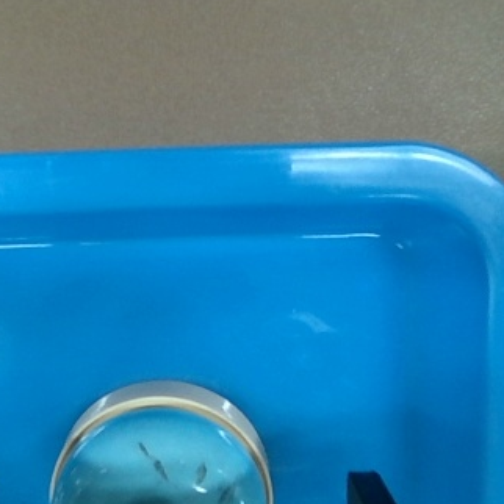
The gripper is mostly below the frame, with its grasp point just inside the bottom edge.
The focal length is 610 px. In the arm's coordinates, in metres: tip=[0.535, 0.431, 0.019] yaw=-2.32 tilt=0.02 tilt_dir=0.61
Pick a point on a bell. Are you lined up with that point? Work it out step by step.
Bell: pixel (163, 501)
Going straight down, the gripper lands at: (168, 484)
Error right in the picture ≈ 0.000 m
Error up in the picture ≈ 0.001 m
Picture right, in the arm's axes = (cos(yaw), sin(yaw)) = (cos(-2.32), sin(-2.32)) = (-0.681, -0.732)
Picture up, in the arm's axes = (-sin(yaw), cos(yaw)) = (0.732, -0.681)
Move = error right · picture right + error up · picture up = 0.000 · (-0.681, -0.732) + 0.001 · (0.732, -0.681) = (0.001, -0.001) m
New position = tip + move = (0.535, 0.431) + (0.001, -0.001) = (0.536, 0.430) m
Distance to move = √(0.001² + (-0.001)²) = 0.001 m
Lined up (within 0.02 m)? 0.001 < 0.02, so yes
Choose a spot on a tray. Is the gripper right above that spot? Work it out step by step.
Tray: pixel (172, 183)
Going straight down, the gripper lands at: (168, 484)
Error right in the picture ≈ 0.004 m
Error up in the picture ≈ 0.080 m
Picture right, in the arm's axes = (cos(yaw), sin(yaw)) = (cos(-2.32), sin(-2.32)) = (-0.681, -0.732)
Picture up, in the arm's axes = (-sin(yaw), cos(yaw)) = (0.732, -0.681)
Move = error right · picture right + error up · picture up = 0.004 · (-0.681, -0.732) + 0.080 · (0.732, -0.681) = (0.056, -0.057) m
New position = tip + move = (0.535, 0.431) + (0.056, -0.057) = (0.591, 0.374) m
Distance to move = √(0.056² + (-0.057)²) = 0.080 m
Lined up (within 0.02 m)? 0.080 ≥ 0.02, so no
